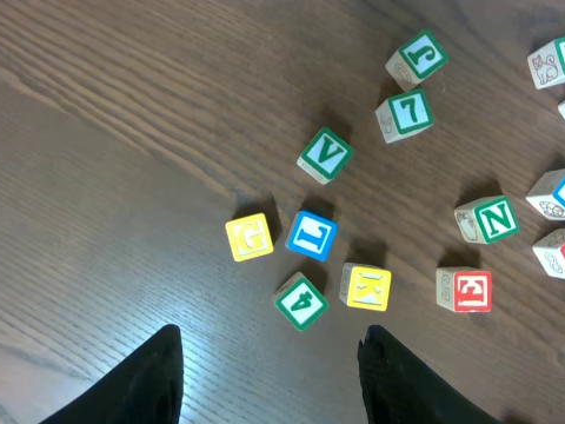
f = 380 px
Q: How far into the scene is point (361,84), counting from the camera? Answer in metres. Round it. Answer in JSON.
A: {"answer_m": 0.32}
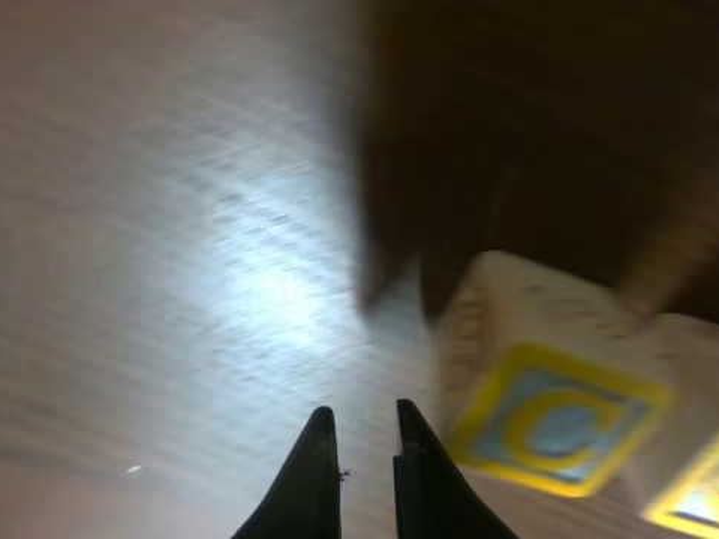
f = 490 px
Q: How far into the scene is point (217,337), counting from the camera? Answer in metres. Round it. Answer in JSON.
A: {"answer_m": 0.12}
